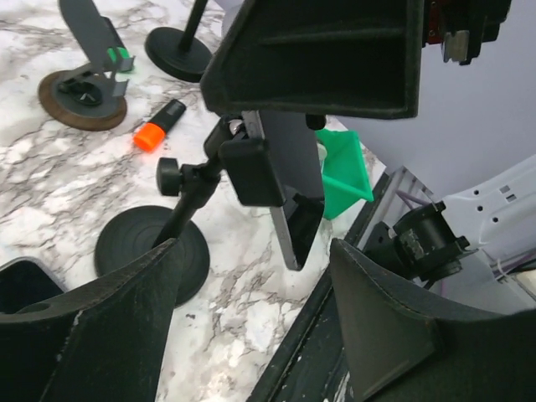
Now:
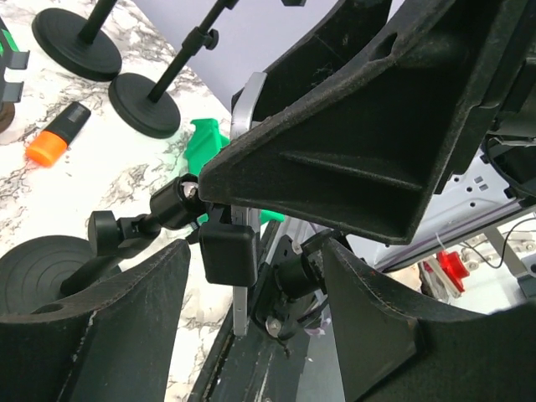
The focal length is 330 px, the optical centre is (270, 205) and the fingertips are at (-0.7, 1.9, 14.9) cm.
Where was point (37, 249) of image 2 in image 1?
[136, 214]
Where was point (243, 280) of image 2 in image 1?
[272, 197]
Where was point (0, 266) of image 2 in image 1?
[108, 226]
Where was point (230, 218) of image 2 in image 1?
[247, 132]
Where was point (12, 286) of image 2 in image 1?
[115, 241]
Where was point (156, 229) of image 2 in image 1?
[214, 173]
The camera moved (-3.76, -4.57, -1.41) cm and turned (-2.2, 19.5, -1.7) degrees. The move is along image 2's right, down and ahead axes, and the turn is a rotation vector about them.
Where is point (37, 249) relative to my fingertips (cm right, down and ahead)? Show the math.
In image 1: (136, 214)
Lens distortion: small
With the camera's turn undone = (136, 214) rotated by (2.2, -19.5, 1.7) degrees = (-23, 195)
Disparity in x = -23 - 37 = -60 px
Pixels from centre = -23 - 270 = -293 px
Depth = (focal length * move right - pixels from centre * move ahead) / disparity = (330 * (-3.76) - (-293) * (-1.41)) / (-60) = (-1240.8 - 413.13) / (-60) = -1653.93 / (-60) = 27.6 cm
Right of the camera: about -19.9 cm
Down from the camera: about 3.7 cm
From the fingertips = (right, down, depth) - fingertips = (-19.9, 3.7, 27.6) - (-0.7, 1.9, 14.9) = (-19.2, 1.8, 12.7) cm
Would the fingertips close on that exact spot? no
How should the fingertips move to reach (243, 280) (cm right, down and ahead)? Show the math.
In image 1: (272, 197)
Lens distortion: small
With the camera's turn undone = (272, 197) rotated by (2.2, -19.5, 1.7) degrees = (156, 182)
Disparity in y = 182 - 280 = -98 px
Pixels from centre = 182 - 205 = -23 px
Depth = (focal length * move down - pixels from centre * move ahead) / disparity = (330 * (-4.57) - (-23) * (-1.41)) / (-98) = (-1508.1 - 32.43) / (-98) = -1540.53 / (-98) = 15.7 cm
Right of the camera = (x - centre x) * depth / focal length = (243 - 270) * 15.7 / 330 = -1.3 cm
Down from the camera = (y - centre y) * depth / focal length = (280 - 205) * 15.7 / 330 = 3.6 cm
From the fingertips = (right, down, depth) - fingertips = (-1.3, 3.6, 15.7) - (-0.7, 1.9, 14.9) = (-0.6, 1.7, 0.8) cm
Would the fingertips close on that exact spot? maybe
